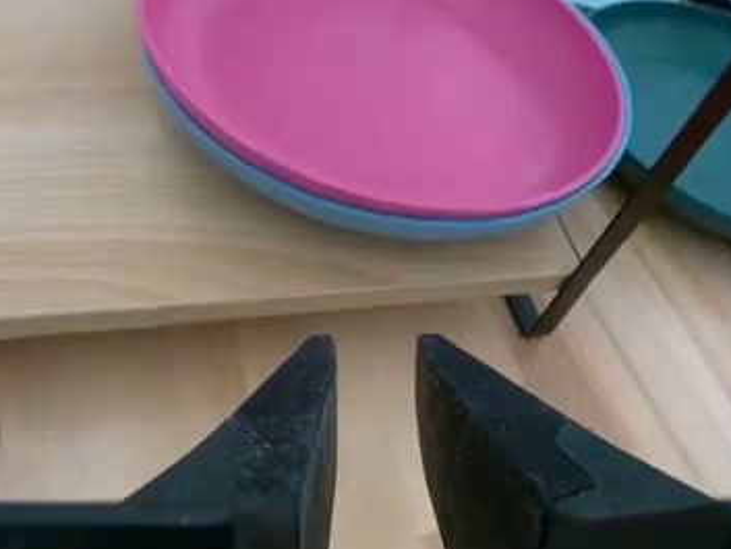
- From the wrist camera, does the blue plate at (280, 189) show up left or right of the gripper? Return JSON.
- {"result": "left"}
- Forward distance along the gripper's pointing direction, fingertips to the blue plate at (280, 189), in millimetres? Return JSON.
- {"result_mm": 111}
